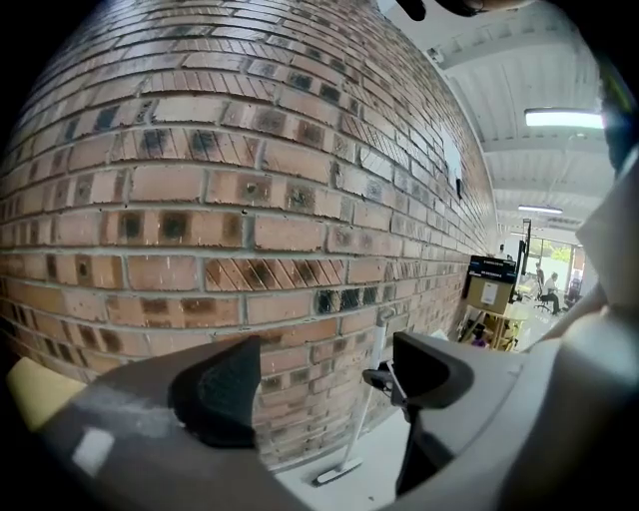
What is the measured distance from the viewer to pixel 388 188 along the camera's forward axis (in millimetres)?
320

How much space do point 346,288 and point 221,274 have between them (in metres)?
0.226

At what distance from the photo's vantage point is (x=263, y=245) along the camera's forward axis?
21.1cm

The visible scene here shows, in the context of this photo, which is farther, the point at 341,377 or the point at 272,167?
the point at 341,377

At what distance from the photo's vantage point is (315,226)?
24.6 cm

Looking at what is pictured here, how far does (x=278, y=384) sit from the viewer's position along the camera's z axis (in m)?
0.258

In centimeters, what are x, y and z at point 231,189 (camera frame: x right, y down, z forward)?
(-12.7, -9.7, 17.6)

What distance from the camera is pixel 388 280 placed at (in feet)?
1.217

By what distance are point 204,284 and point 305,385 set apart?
0.311m

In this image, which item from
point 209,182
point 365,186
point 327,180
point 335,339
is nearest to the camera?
point 209,182

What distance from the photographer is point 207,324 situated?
0.604ft

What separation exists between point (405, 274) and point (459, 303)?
3.322ft

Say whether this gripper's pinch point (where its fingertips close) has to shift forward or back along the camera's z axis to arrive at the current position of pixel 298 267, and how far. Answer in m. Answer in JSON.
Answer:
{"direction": "forward", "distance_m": 0.134}

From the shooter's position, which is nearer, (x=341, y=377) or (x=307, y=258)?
(x=307, y=258)

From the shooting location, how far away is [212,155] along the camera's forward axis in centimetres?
15.3

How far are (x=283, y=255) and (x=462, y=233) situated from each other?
982mm

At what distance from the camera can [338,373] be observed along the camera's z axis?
0.342m

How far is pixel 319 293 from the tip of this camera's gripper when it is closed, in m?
0.163

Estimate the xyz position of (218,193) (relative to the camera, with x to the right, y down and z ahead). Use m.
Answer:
(-0.142, -0.090, 0.168)

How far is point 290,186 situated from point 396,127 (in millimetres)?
365

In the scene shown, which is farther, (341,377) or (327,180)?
(341,377)

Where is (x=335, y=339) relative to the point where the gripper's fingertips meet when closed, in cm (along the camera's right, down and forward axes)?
(1.7, 12.5, 20.3)

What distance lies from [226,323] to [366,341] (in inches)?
13.39

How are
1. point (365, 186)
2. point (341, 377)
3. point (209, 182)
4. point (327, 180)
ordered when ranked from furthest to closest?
point (341, 377) > point (365, 186) > point (327, 180) > point (209, 182)

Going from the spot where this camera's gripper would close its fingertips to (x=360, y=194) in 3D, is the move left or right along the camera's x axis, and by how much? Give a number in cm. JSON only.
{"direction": "right", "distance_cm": 6.4}

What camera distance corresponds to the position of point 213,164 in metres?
0.156

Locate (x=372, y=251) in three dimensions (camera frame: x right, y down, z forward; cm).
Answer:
(10.6, -2.0, 32.3)
